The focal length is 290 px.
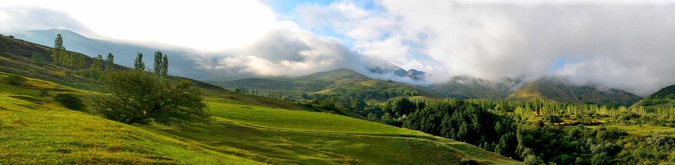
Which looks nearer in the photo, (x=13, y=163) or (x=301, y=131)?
(x=13, y=163)

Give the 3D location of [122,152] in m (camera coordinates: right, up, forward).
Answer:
(-17.28, -5.60, 23.55)

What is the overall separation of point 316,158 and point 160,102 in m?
27.8

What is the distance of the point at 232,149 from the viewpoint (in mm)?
39281

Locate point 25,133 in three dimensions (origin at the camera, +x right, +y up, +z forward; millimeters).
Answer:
(-25571, -4166, 24031)

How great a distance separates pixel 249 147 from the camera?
144ft

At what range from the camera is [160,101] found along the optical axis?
48750 mm

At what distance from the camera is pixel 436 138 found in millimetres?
78312

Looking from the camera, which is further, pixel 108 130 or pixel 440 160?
pixel 440 160

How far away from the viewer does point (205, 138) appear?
4450cm

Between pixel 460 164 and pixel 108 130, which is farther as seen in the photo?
pixel 460 164

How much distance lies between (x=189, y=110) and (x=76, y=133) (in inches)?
946

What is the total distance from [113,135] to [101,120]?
1059 cm

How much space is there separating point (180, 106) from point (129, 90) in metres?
7.67

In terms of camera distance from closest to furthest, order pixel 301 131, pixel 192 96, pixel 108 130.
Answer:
pixel 108 130, pixel 192 96, pixel 301 131

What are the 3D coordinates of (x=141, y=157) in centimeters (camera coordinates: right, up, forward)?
(-1558, -595, 2322)

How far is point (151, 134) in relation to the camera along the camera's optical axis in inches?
1329

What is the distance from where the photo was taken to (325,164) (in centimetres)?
4300

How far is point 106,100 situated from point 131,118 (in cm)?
430

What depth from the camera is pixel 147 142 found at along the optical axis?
28641 mm

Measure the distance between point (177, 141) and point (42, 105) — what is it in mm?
30910

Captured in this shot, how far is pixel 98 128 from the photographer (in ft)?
97.6

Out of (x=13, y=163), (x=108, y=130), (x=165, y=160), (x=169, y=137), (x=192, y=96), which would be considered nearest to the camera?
(x=13, y=163)
